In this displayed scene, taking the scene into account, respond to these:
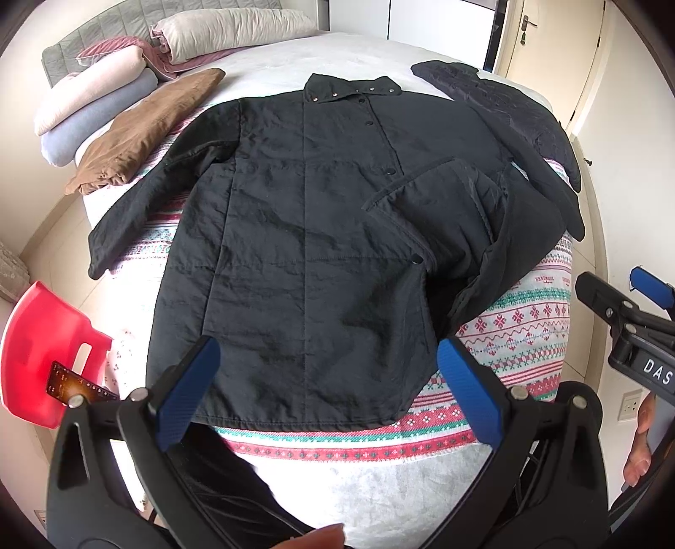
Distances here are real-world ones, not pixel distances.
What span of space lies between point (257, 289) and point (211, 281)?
5.6cm

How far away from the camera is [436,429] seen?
18.7 centimetres

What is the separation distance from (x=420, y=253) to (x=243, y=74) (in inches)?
38.97

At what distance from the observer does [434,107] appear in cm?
46.2

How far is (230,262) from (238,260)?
1.1 centimetres

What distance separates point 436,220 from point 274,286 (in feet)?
0.595

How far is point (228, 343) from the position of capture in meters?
0.228

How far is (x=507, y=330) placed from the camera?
248mm

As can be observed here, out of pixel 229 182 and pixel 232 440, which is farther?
pixel 229 182

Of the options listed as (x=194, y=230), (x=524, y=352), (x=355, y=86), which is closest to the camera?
(x=524, y=352)

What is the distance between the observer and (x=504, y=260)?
0.673 ft

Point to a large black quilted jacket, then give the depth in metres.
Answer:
[295, 237], 0.301 metres

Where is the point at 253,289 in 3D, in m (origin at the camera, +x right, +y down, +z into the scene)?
(-0.077, 0.024, 0.264)

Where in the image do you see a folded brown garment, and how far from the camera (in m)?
(144,131), 0.475 m

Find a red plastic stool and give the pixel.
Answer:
(47, 355)

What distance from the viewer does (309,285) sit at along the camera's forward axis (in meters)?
0.266

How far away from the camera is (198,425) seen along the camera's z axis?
0.633 ft

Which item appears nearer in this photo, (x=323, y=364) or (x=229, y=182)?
(x=323, y=364)

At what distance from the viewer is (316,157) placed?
40.3 cm

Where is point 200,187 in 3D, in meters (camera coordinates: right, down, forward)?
(-0.196, -0.121, 0.353)
